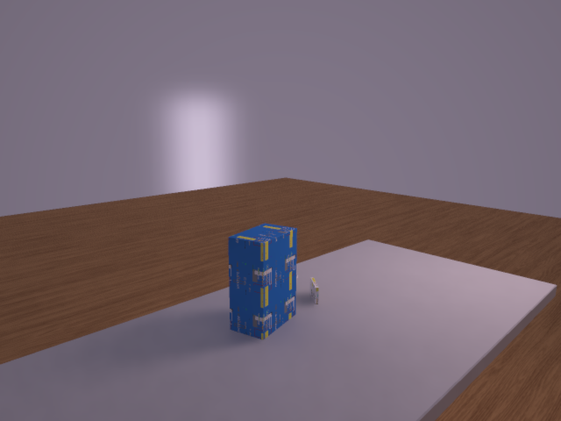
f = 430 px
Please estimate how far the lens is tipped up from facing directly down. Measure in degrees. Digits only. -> 78
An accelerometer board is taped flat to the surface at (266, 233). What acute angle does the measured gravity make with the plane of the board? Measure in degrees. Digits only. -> 90
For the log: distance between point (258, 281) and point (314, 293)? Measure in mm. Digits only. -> 201
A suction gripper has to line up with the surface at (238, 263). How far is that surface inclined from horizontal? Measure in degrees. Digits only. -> 90
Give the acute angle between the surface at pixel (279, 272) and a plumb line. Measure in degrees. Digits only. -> 0
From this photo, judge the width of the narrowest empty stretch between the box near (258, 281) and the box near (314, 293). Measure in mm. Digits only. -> 62
